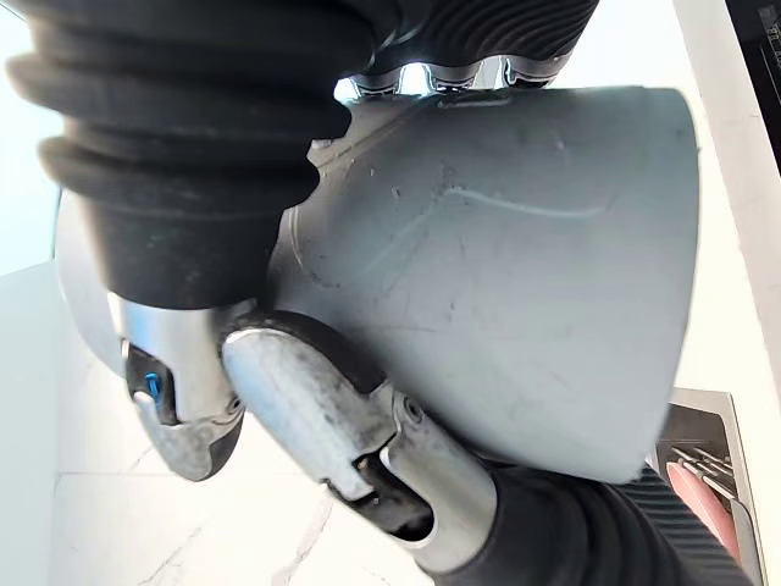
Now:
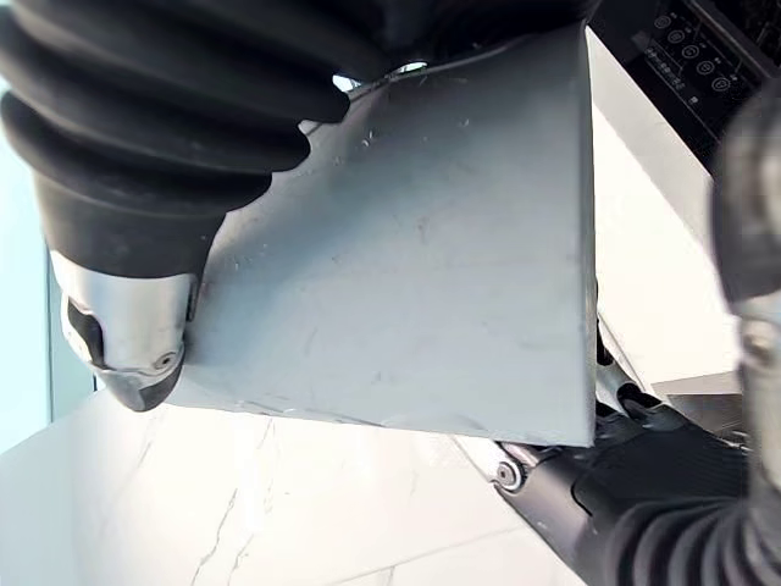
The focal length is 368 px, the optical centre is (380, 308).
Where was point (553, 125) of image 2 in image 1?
moved
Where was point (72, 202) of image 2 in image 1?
on the gripper
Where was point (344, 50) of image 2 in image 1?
on the gripper
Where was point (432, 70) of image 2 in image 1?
moved
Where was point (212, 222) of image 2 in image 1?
on the gripper
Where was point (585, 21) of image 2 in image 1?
on the gripper
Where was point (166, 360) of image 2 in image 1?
on the gripper
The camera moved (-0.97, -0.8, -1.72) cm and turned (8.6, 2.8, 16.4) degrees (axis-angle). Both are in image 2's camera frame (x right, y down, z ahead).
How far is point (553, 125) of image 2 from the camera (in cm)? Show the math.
Match in image 1: it moved, so can't triangulate
Depth ≈ 6.0 cm
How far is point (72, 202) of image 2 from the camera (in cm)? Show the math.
Match in image 1: it moves with the camera, so can't triangulate
Depth ≈ 5.7 cm
